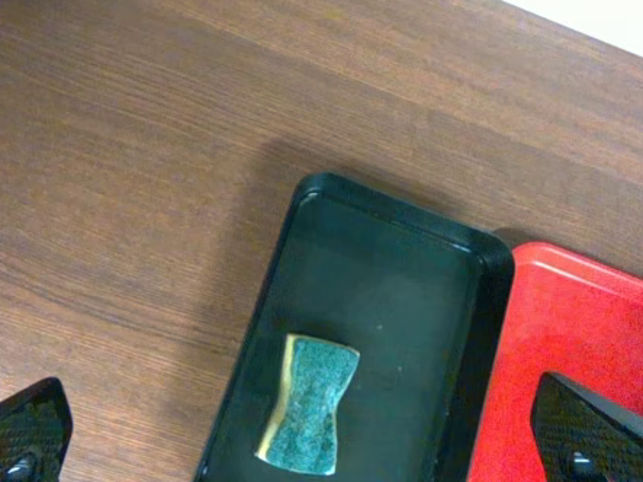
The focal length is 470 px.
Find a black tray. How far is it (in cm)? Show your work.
Position in the image: (388, 279)
Edges: (248, 328), (481, 410)
Size in pixels = sqrt((481 - 248)^2 + (410 - 328)^2) = 247 px
True size: about 18.9 cm
Depth = focal length * true size / size in pixels = 470 * 18.9 / 247 = 36.0 cm
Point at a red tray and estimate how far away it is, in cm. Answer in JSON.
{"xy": [598, 327], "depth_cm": 42.3}
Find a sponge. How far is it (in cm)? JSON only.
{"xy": [298, 446], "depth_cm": 33.6}
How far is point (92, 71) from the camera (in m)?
0.399
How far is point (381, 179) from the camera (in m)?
0.422
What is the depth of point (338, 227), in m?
0.401
